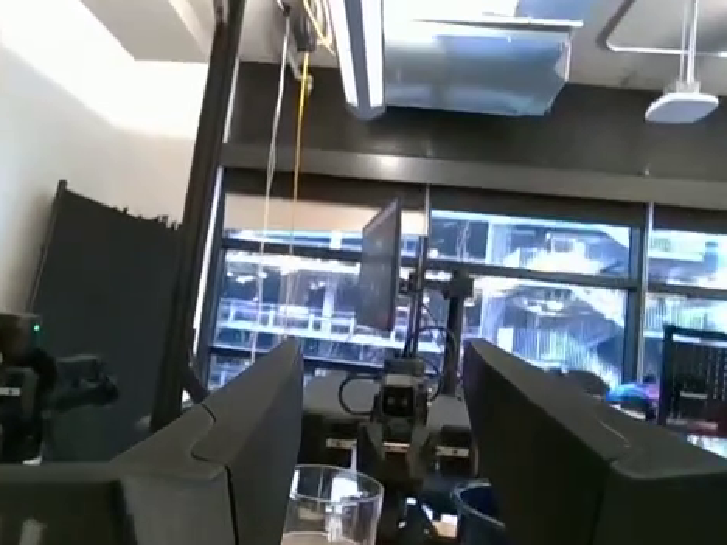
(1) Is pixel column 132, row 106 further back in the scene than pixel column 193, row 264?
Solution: yep
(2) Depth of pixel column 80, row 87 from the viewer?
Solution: 3.18 m
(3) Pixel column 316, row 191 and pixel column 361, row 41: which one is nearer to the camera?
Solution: pixel column 361, row 41
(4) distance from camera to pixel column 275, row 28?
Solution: 3.65 m
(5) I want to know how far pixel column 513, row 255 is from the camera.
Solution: 3.79 m
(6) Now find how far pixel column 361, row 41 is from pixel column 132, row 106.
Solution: 2.09 m
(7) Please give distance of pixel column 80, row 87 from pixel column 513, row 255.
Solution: 3.21 m
